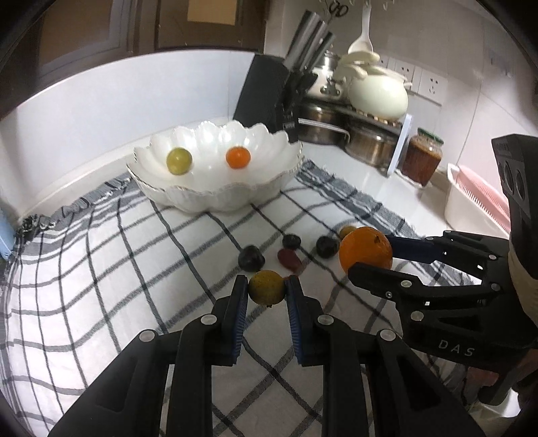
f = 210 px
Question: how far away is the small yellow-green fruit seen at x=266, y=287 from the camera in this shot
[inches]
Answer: roughly 4.4 inches

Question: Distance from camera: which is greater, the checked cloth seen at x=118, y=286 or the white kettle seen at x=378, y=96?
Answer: the white kettle

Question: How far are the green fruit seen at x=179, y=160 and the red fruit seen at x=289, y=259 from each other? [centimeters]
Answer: roughly 24.9 centimeters

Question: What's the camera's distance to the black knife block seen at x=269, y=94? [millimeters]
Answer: roughly 355 millimeters

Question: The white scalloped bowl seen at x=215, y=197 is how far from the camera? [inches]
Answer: roughly 8.7 inches

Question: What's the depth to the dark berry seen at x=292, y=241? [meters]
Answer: roughly 0.245 meters

